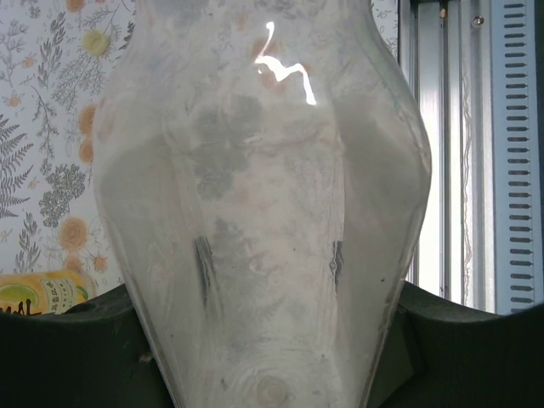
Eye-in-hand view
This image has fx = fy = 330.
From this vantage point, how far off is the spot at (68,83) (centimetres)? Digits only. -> 44.0
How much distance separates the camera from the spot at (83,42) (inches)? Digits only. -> 17.5
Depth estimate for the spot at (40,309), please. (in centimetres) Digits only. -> 31.7
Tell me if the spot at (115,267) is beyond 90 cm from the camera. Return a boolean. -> False
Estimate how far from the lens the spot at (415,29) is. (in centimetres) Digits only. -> 36.4
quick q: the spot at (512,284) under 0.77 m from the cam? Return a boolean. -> True
